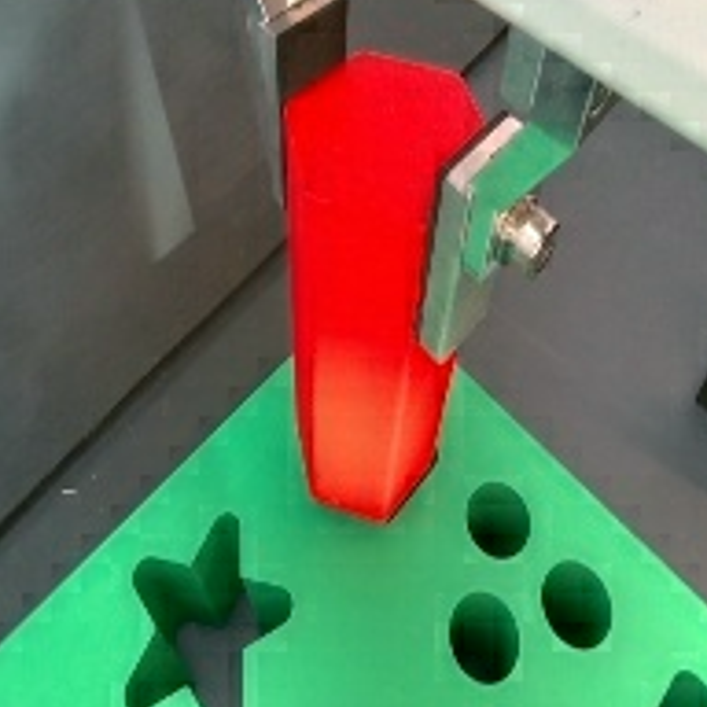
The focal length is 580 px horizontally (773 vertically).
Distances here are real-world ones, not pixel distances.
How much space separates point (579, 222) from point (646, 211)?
0.040 m

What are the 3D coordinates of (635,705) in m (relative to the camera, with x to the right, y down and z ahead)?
(0.084, 0.079, 0.172)

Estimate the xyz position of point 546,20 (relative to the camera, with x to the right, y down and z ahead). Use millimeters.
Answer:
(25, -32, 74)

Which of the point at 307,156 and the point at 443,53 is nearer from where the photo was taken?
the point at 307,156

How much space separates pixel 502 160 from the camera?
0.333ft

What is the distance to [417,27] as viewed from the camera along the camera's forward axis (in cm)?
38.6

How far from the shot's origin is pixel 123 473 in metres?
0.273

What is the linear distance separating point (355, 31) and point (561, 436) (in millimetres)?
221

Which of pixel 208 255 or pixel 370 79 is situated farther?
pixel 208 255

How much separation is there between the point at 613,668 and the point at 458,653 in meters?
0.055

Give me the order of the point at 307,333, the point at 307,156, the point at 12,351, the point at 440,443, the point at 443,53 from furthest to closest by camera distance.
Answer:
the point at 443,53
the point at 12,351
the point at 440,443
the point at 307,333
the point at 307,156

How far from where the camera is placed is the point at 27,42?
262mm

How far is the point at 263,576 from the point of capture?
19.5 cm

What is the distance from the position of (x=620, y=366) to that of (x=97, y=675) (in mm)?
253

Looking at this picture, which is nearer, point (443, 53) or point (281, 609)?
point (281, 609)

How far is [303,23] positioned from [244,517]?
0.420ft

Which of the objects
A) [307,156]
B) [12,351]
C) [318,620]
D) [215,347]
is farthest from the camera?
[215,347]

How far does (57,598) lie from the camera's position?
0.635 feet

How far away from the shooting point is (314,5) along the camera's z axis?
133 mm

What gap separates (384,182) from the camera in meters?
0.121

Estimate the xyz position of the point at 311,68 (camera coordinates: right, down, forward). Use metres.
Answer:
(-0.010, -0.051, 0.137)

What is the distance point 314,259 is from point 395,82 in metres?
0.040

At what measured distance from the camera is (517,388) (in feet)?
0.944
